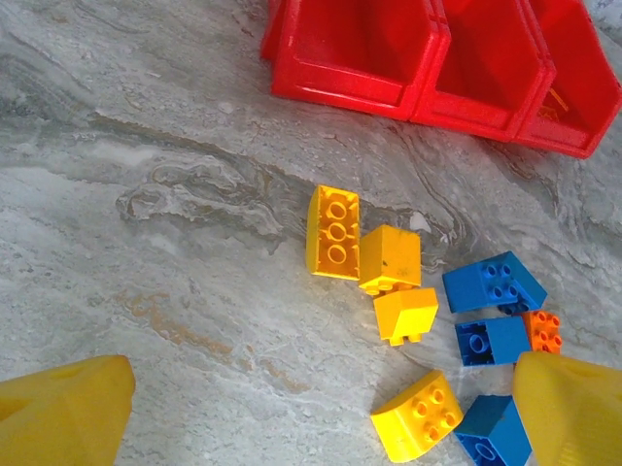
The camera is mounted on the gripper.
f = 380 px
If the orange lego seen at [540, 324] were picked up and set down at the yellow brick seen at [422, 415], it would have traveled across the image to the left.
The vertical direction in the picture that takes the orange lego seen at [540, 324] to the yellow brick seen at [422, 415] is down.
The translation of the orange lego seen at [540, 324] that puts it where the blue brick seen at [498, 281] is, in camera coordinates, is 1.9 inches left, 1.6 inches up and 1.1 inches back.
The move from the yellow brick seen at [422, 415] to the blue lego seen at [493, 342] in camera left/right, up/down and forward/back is 2.3 inches right, 1.4 inches up and 1.2 inches forward.
